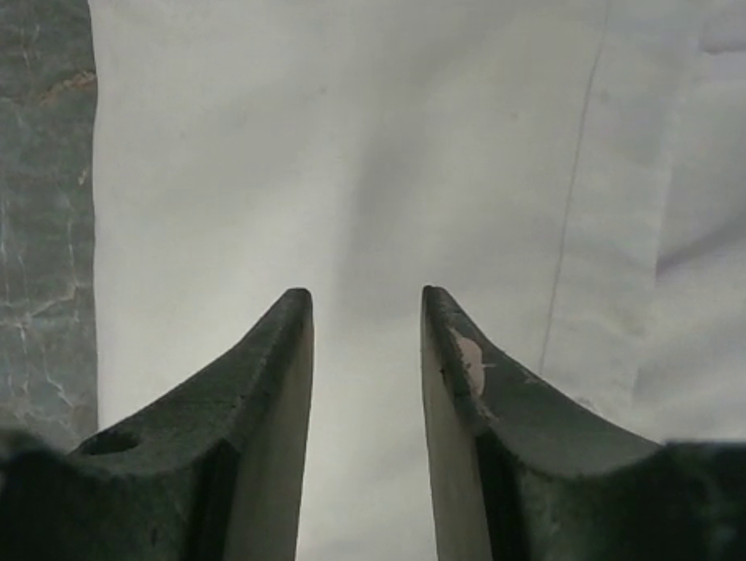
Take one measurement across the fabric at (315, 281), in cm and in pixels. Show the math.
Physical span: about 15.8 cm
Edge pixels: (94, 283), (651, 278)
Span in the image = sqrt((651 - 94)^2 + (283 - 278)^2) = 557 px
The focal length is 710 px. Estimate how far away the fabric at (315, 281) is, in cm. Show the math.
Depth = focal length * physical span / span in the image = 710 * 15.8 / 557 = 20.1 cm
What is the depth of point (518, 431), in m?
0.077
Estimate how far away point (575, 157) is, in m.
0.187
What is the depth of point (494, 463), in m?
0.064
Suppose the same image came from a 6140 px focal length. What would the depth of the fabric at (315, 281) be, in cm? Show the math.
Depth = focal length * physical span / span in the image = 6140 * 15.8 / 557 = 174.2 cm
